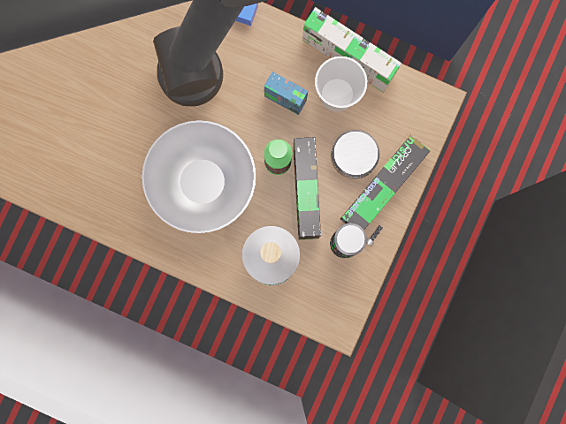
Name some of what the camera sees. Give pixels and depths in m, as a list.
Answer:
- box (307, 188): 1.537 m

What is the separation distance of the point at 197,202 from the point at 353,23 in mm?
1123

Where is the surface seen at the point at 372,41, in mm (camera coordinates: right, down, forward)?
(252, -478, 2547)

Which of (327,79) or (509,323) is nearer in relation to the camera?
(327,79)

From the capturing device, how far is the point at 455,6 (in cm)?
214.9

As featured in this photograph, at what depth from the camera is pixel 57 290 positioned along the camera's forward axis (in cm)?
238.2

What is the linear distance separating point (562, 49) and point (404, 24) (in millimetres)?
483

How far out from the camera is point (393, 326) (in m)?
2.47

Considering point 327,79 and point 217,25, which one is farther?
point 327,79

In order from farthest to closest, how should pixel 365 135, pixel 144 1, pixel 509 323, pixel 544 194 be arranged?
pixel 544 194 > pixel 509 323 > pixel 365 135 > pixel 144 1

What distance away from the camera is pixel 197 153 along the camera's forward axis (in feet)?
5.32

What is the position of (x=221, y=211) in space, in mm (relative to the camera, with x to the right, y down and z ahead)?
(-109, -1, 1601)

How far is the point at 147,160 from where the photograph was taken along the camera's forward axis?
5.101 ft

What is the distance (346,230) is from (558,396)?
1.26 m

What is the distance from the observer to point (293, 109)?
1609 millimetres

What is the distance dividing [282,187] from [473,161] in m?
1.04

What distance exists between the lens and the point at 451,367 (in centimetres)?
212.6

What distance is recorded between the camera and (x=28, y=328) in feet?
5.05
